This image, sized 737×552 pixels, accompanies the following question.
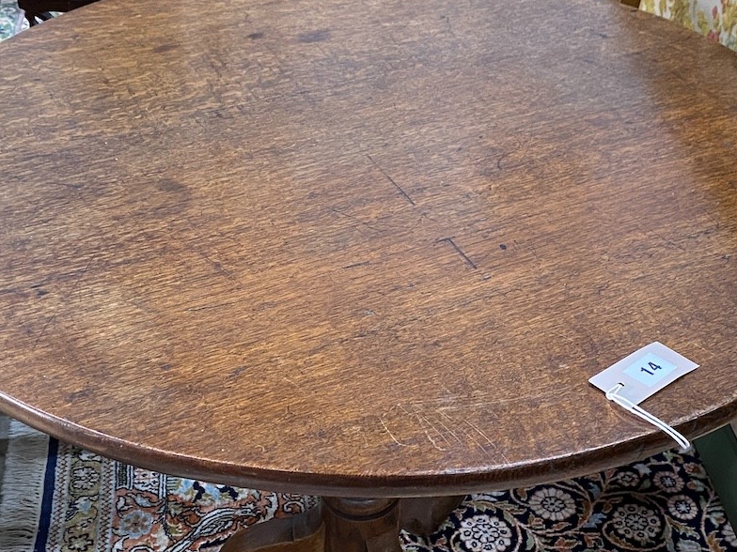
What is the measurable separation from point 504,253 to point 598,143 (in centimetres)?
19

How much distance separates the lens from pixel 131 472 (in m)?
1.53

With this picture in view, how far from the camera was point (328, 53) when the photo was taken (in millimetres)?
1130

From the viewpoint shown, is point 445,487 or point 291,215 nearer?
point 445,487

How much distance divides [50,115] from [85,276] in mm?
247

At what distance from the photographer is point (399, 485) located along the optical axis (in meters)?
0.69

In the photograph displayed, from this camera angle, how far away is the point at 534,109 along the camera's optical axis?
1048mm

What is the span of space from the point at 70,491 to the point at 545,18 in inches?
33.0

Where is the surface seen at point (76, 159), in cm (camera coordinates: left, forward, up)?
(24, 96, 10)

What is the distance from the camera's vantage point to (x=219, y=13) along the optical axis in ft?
3.95

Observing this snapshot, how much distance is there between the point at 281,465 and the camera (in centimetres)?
69

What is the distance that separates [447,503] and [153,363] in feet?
2.39

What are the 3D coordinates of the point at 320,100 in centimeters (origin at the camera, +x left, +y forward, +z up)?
(4, 105, 16)

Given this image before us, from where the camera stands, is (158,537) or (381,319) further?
(158,537)

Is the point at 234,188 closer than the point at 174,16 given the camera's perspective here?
Yes

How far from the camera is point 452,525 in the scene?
145 cm

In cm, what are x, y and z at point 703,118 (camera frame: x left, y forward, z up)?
(-29, 104, 14)

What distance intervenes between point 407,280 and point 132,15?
0.52 meters

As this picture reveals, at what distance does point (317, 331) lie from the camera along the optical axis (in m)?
0.79

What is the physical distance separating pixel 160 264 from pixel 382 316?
0.17m

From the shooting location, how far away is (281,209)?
0.91 m

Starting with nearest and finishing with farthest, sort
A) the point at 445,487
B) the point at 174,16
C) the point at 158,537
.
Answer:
the point at 445,487
the point at 174,16
the point at 158,537

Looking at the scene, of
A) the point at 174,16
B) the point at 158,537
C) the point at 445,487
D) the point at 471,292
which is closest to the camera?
the point at 445,487
